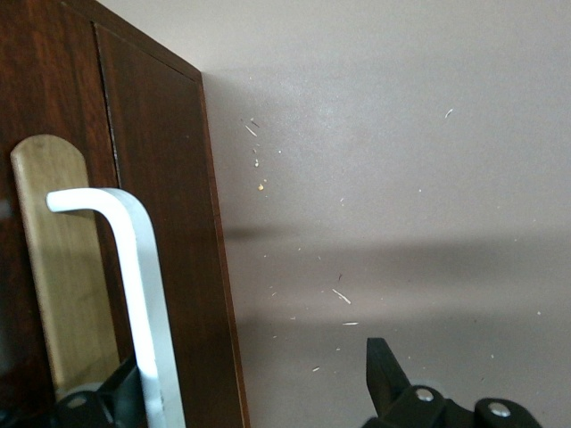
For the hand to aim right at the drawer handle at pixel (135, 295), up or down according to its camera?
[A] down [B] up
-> B
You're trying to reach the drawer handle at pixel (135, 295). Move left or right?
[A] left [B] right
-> A
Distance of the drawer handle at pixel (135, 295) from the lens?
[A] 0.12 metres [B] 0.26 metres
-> A
